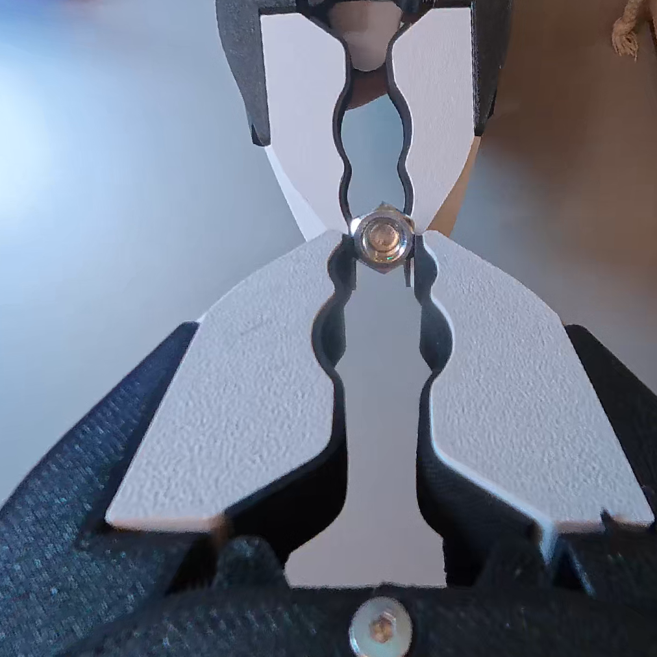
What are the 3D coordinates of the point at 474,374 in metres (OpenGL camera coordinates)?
(0.024, -0.007, -0.083)

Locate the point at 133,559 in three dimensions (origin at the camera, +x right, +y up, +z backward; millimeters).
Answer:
(-21, -25, -65)

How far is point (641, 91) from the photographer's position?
27.0cm

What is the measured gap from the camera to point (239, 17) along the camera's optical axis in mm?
158

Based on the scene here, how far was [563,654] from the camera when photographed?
0.050 meters

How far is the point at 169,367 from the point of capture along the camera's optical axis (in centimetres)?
8.9

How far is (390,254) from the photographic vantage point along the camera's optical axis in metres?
0.136

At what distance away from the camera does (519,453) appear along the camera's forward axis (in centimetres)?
7.1

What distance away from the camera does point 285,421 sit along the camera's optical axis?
0.079m

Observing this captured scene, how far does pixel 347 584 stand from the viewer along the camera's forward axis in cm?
32.6

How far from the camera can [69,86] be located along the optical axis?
0.979 feet
